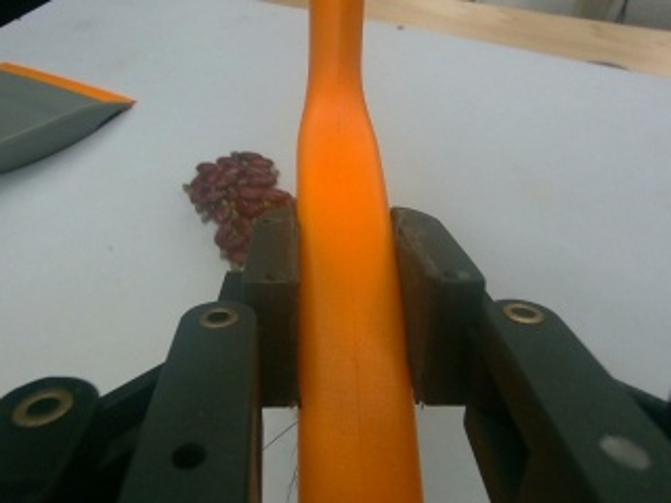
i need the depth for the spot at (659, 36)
0.369 m
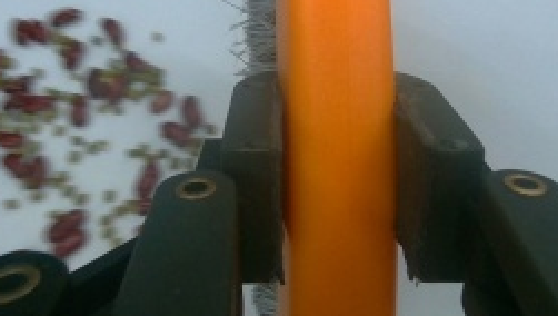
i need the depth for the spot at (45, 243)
0.206 m
